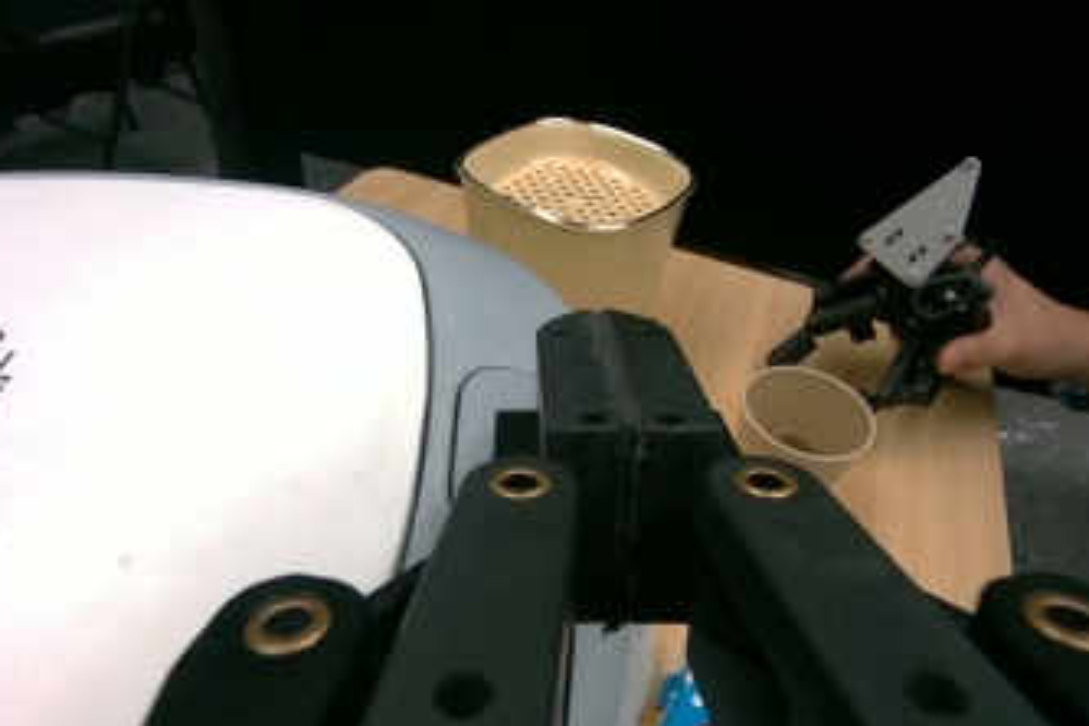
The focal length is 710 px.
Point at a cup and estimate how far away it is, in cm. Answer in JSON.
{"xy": [806, 416], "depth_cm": 42.2}
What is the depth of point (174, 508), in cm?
10.9
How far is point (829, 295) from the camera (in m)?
0.52
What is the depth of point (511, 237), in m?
0.45
